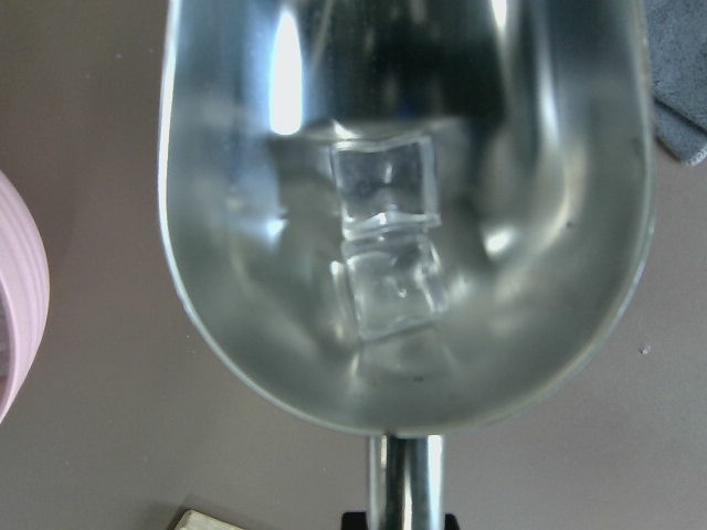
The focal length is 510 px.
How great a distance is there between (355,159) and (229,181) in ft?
0.092

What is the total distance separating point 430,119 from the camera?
117 mm

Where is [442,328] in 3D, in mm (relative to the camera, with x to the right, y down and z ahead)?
(18, 13, 103)

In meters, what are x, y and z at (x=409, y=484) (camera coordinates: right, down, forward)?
(0.009, 0.036, 0.083)

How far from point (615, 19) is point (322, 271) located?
0.102m

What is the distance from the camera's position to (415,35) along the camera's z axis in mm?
116

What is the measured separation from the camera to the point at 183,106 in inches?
4.08

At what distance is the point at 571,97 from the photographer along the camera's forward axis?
0.386 ft

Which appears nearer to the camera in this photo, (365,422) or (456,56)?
(365,422)

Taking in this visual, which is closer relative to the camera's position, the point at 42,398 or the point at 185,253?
the point at 185,253

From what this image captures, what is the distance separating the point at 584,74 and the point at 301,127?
2.65 inches

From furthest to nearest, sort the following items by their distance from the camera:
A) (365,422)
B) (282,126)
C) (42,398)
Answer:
(42,398), (282,126), (365,422)

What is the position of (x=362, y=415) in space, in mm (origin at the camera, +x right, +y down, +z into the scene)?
(1, 26, 88)

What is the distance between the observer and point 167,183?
105 millimetres

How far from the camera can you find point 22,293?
22.6 cm

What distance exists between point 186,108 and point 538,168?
0.255ft

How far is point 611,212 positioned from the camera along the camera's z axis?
0.124 metres

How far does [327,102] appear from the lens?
0.112 m

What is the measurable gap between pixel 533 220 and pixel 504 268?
1.4cm

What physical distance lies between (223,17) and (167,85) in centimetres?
1.8

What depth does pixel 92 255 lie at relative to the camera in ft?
1.004

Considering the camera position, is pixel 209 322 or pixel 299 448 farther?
pixel 299 448

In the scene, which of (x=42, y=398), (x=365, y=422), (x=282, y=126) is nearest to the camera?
(x=365, y=422)
